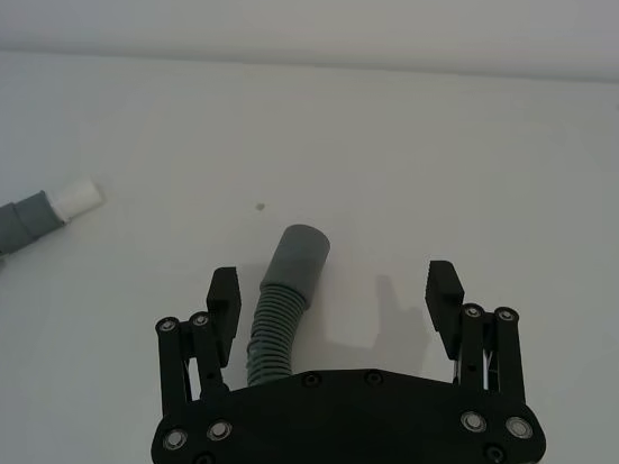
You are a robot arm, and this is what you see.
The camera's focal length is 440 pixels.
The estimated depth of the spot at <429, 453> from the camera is 9.8cm.
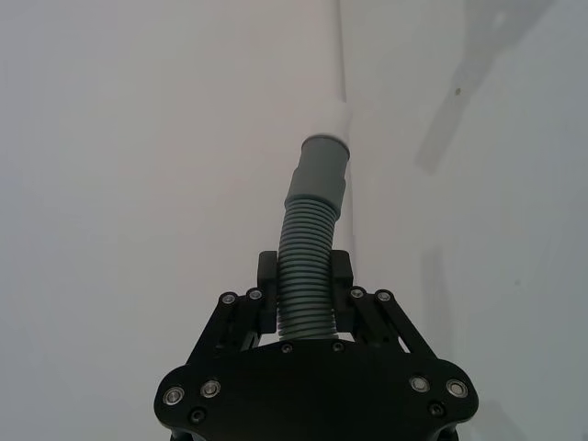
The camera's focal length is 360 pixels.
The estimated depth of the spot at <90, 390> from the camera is 32.6cm.
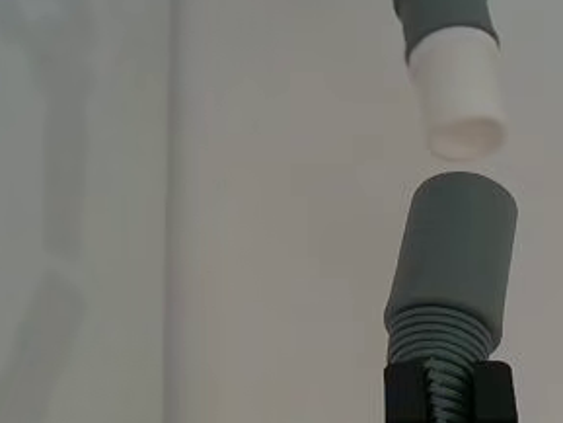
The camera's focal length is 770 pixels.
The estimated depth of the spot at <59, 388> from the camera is 34.2cm.
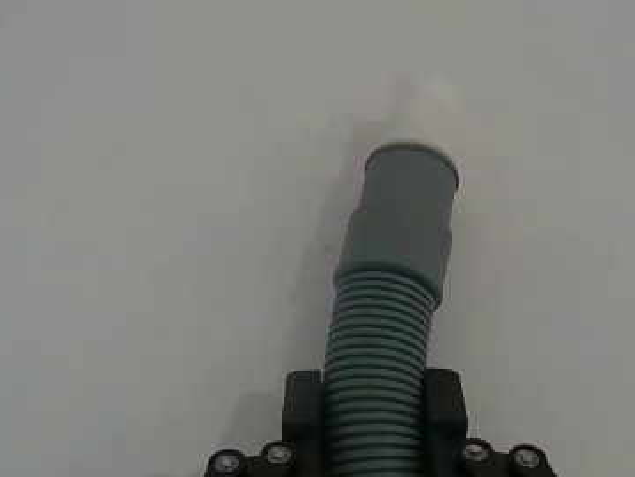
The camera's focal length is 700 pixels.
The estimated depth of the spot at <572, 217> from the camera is 18.2cm.
